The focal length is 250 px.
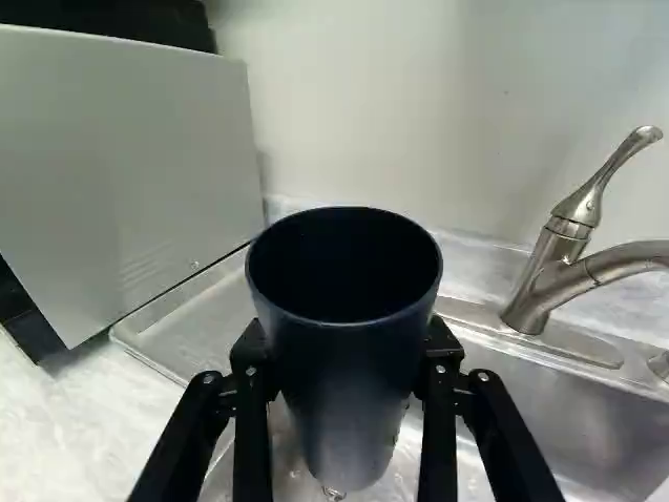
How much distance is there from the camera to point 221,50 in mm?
478

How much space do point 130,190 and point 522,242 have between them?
557 mm

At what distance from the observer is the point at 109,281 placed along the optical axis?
0.299m

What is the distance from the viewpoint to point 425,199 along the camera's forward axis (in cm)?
43.8

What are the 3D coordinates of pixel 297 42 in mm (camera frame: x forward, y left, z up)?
(421, 60, 340)

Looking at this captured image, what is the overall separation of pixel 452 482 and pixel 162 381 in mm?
312

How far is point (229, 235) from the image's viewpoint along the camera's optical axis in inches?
17.49

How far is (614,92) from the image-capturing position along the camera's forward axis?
0.945 ft

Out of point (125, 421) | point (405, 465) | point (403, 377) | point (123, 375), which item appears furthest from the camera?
point (123, 375)

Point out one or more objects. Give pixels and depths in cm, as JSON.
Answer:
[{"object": "microwave", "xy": [129, 178], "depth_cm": 29.3}, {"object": "faucet", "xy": [546, 279], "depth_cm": 28.6}]

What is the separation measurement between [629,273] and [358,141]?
0.388m

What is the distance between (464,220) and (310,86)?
1.152 ft

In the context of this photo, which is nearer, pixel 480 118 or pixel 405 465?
pixel 405 465

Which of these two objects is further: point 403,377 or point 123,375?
point 123,375

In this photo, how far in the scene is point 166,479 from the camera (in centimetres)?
7.9

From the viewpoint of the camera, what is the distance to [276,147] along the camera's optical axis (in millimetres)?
519

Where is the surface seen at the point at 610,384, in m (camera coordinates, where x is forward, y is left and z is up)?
(0.284, -0.347, -0.168)

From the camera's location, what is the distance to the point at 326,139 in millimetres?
469
